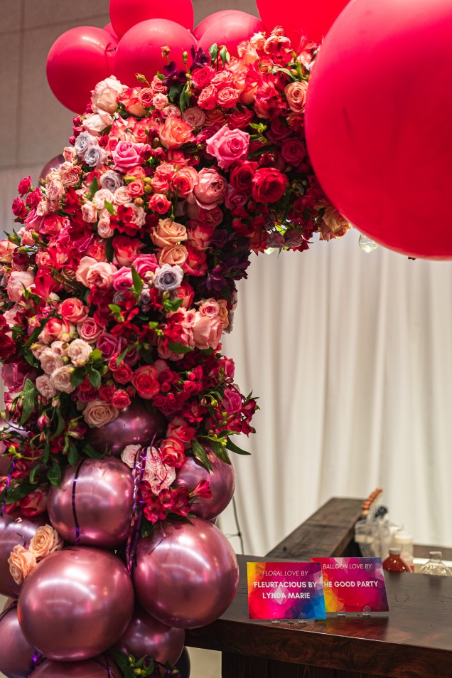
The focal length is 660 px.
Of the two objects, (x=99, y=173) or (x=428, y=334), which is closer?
(x=99, y=173)

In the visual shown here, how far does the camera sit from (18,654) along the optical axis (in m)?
1.48

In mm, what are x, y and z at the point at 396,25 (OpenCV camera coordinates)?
(270, -495, 1045)

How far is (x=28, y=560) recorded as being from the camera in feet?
4.67

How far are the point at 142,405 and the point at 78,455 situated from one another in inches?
7.1

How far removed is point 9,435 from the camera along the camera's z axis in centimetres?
160

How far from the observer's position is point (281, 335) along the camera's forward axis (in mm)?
4873

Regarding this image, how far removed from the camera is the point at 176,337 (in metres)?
1.41

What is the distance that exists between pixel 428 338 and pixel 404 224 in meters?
3.47

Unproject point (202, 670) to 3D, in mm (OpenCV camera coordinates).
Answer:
(-119, 1703, 3385)

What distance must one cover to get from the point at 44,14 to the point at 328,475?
439 cm

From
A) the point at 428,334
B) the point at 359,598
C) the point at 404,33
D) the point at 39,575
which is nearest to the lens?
the point at 404,33

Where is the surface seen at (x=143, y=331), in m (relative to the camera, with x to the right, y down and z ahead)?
(-0.17, -0.02, 1.40)

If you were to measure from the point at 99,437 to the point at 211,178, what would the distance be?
63 centimetres

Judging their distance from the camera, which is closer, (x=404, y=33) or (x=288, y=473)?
(x=404, y=33)

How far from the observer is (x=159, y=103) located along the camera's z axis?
1.55 metres

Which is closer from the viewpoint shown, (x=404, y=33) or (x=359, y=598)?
(x=404, y=33)

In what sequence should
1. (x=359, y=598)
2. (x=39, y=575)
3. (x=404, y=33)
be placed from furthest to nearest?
1. (x=359, y=598)
2. (x=39, y=575)
3. (x=404, y=33)

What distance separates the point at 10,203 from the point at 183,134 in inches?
181

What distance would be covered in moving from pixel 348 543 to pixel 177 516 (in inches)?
71.5

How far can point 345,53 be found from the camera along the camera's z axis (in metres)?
1.11

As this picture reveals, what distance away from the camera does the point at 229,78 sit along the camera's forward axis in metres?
1.47

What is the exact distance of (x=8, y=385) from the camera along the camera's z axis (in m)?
1.70
